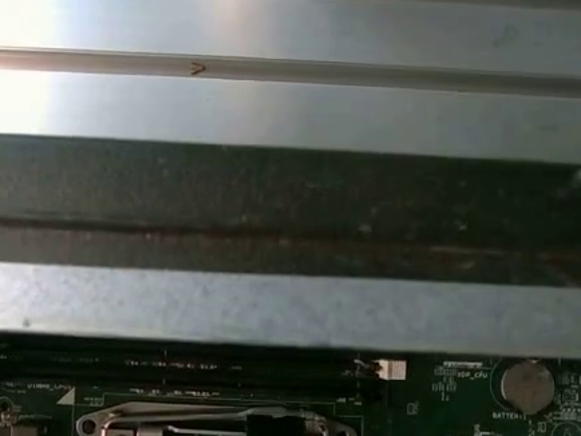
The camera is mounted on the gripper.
Q1. Is pixel (313, 320) nearer to the camera than pixel (308, 103), or the other way round? Use a full sentence.
A1. Between pixel (308, 103) and pixel (313, 320), the one more in the foreground is pixel (313, 320).

Q2. From pixel (396, 424), how far is pixel (255, 34)? Use a full sentence.
A2. Pixel (255, 34) lies at a distance from pixel (396, 424) of about 16.9 centimetres.

Q3. Which one's further back, pixel (56, 415) or pixel (255, 34)? Use a full sentence.
A3. Ranking pixel (56, 415) and pixel (255, 34) by depth, the farther comes out as pixel (255, 34).

Q4. What depth would a depth sensor at the camera report for pixel (396, 424)? Use a full sentence.
A4. Pixel (396, 424) lies at roughly 19.9 centimetres from the camera.

Q5. Find the distance between pixel (391, 162) and the camera. Use a full sentence.
A5. Pixel (391, 162) has a depth from the camera of 5.1 centimetres.

Q6. Depth of pixel (238, 302) from the viewer? Use a full sentence.
A6. The camera depth at pixel (238, 302) is 4.9 centimetres.

